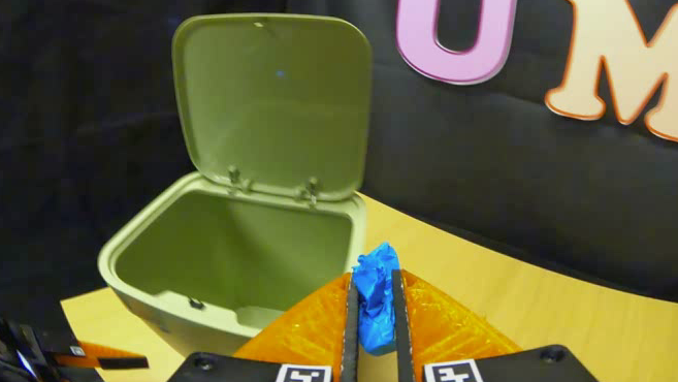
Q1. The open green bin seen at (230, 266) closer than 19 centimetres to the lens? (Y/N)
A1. N

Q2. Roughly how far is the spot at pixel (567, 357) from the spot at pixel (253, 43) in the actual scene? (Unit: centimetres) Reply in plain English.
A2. In the real scene, the spot at pixel (567, 357) and the spot at pixel (253, 43) are separated by 28.9 centimetres, point to point.

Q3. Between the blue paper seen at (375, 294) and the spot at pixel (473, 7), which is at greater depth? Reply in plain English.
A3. When the blue paper seen at (375, 294) and the spot at pixel (473, 7) are compared by camera distance, the farther is the spot at pixel (473, 7).

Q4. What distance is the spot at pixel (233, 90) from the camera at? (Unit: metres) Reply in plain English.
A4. The distance from the camera to the spot at pixel (233, 90) is 0.275 metres.

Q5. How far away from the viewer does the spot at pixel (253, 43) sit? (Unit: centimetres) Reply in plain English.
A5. Looking through the camera, the spot at pixel (253, 43) is about 24.4 centimetres away.

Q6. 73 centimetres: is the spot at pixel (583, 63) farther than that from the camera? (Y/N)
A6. N

